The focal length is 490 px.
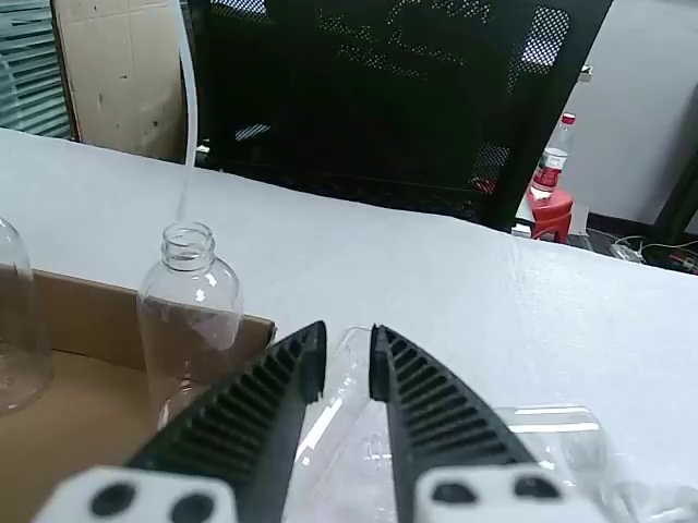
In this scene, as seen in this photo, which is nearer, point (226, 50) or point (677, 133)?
point (226, 50)

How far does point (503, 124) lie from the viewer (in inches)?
20.79

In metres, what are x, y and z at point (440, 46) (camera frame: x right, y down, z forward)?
(0.082, -0.217, 0.496)

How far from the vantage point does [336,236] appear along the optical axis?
0.407m

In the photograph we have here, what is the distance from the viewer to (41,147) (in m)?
0.461

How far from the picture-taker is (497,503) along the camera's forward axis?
2.79 inches

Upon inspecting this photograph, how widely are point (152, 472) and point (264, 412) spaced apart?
27 mm

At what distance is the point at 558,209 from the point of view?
1.243 meters

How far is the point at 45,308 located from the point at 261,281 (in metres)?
0.131

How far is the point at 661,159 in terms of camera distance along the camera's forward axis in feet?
5.531

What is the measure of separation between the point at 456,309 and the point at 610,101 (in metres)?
1.581

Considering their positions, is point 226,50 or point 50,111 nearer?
point 226,50

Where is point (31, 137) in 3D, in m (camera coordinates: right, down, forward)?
(-0.316, -0.120, 0.475)

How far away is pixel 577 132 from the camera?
169.1cm

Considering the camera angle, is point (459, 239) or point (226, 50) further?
point (226, 50)

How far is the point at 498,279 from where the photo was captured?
39.0cm

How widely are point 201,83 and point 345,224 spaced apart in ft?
0.990

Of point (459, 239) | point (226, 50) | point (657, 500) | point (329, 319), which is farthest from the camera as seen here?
point (226, 50)

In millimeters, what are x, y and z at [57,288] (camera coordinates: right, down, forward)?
(-147, 13, 241)

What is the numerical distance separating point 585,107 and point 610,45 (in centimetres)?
19.5

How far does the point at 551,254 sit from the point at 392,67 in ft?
0.835

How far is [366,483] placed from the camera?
232 mm

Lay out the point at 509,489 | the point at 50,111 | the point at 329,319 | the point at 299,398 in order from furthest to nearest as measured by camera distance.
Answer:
the point at 50,111 > the point at 329,319 > the point at 299,398 > the point at 509,489
